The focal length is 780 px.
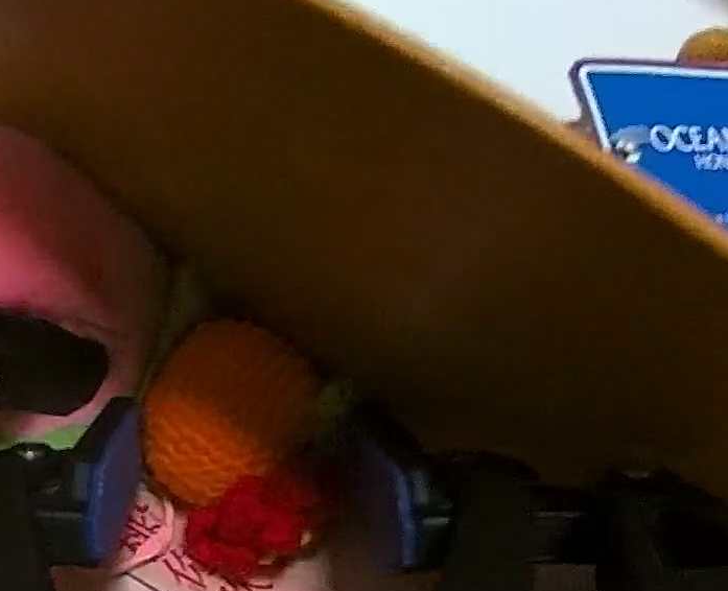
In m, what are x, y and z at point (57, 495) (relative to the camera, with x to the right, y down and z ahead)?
(-0.038, 0.026, 0.091)

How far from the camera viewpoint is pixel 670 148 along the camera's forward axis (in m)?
0.13

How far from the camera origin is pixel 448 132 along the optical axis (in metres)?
0.08

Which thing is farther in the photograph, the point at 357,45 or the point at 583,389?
the point at 583,389

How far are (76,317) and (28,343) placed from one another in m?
0.02

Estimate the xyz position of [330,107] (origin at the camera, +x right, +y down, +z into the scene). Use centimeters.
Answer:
(-0.4, -2.1, 8.7)

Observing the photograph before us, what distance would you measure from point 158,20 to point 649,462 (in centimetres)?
9.4

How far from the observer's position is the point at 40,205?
0.14 meters

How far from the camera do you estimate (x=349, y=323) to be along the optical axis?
138 mm

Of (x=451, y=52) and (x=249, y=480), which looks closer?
(x=249, y=480)

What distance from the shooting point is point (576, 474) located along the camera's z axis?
133 millimetres

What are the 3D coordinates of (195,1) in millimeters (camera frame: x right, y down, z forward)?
(-19, -34, 84)

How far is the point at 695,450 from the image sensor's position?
0.10 m

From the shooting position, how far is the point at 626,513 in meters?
0.08

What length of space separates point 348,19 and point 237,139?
37 millimetres

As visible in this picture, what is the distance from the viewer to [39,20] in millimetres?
109

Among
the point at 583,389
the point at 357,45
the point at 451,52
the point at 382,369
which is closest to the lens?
the point at 357,45

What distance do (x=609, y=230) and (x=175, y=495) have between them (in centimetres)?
11.3

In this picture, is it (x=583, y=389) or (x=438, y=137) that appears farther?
(x=583, y=389)

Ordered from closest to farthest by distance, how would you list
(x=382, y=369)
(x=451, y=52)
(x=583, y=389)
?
1. (x=583, y=389)
2. (x=382, y=369)
3. (x=451, y=52)

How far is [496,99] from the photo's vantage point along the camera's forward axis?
71 millimetres

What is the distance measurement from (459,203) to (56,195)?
0.10 m

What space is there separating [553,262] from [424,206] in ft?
0.06
